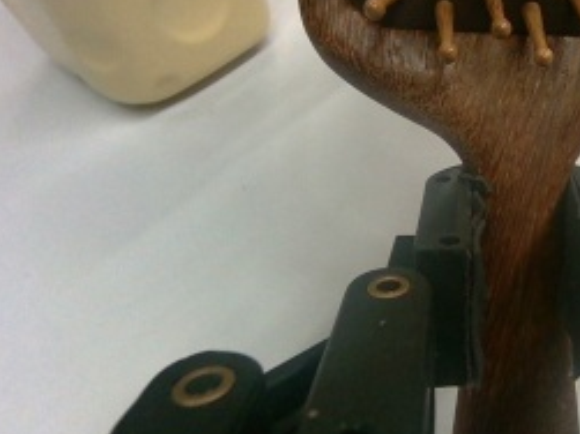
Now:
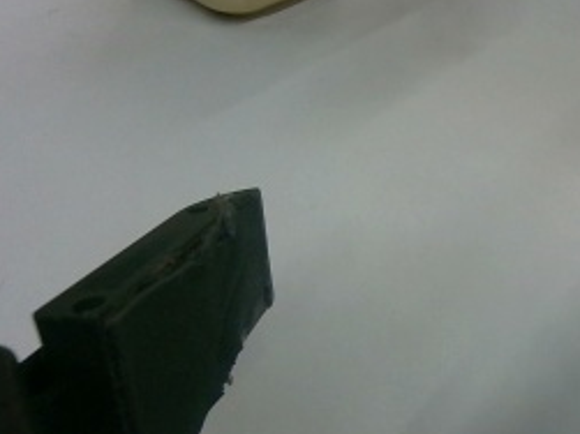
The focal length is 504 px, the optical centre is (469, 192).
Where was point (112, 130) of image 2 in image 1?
out of view
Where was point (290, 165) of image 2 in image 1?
[203, 317]
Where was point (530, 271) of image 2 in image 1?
out of view
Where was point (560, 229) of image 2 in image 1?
hidden
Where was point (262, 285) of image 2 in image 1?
on the gripper
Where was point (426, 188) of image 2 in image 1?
hidden
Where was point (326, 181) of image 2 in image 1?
[246, 336]
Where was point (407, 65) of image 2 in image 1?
[348, 155]
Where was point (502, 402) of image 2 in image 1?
out of view
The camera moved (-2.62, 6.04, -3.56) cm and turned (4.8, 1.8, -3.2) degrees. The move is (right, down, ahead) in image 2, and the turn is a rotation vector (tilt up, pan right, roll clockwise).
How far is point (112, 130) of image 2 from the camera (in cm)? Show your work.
Same point in image 1: out of view, so can't triangulate
Estimated depth ≈ 19.5 cm
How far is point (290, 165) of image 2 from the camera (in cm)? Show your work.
Same point in image 1: (203, 317)
Lens distortion: small
Corrected for the turn = (203, 317) rotated by (-4.8, -1.8, 3.2) degrees = (168, 349)
Parallax in y = 349 - 165 = 184 px
Pixels from centre = 349 - 192 = 157 px
Depth = (focal length · move down - pixels from centre · move ahead) / parallax = (504 · 6.04 - 157 · (-3.56)) / 184 = (3044.16 - (-558.92)) / 184 = 3603.08 / 184 = 19.6 cm
